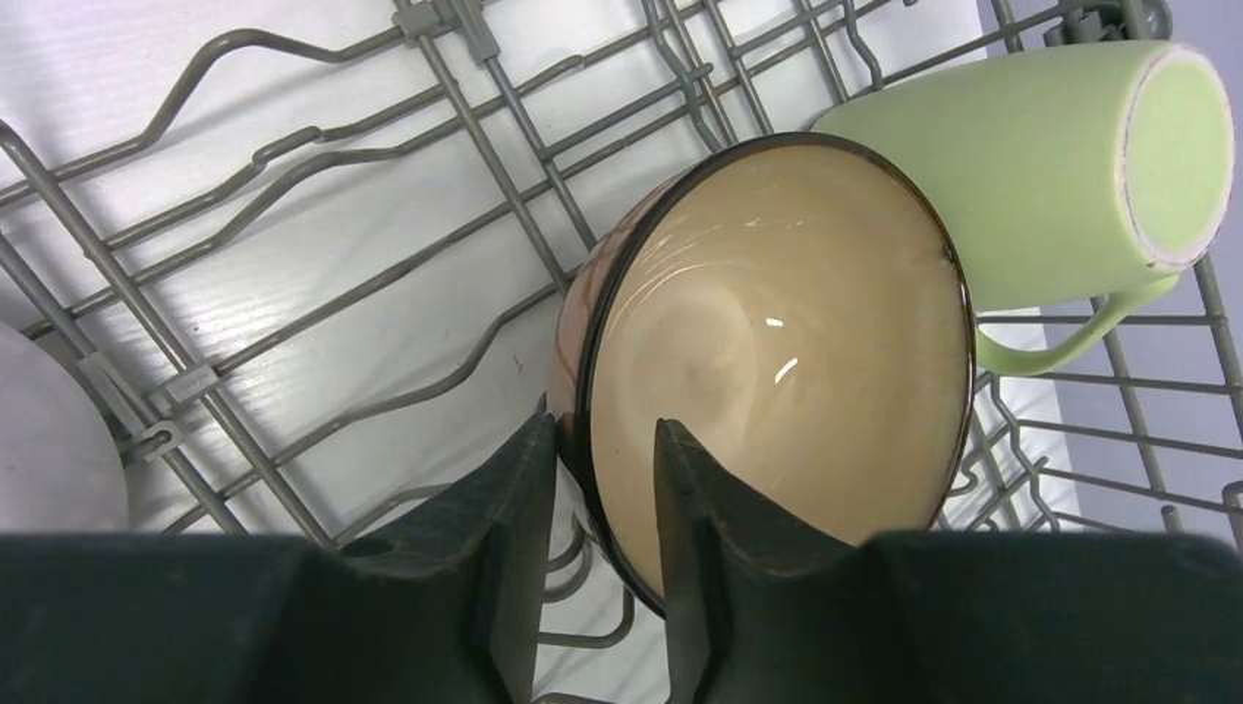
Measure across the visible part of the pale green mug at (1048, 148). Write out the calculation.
True size ≈ 7.6 cm
Opposite edges: (985, 60), (1155, 298)
Apparent size = √((1155 − 985)² + (298 − 60)²) = 292 px
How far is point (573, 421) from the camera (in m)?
0.130
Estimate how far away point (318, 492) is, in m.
0.181
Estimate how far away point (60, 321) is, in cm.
15.2
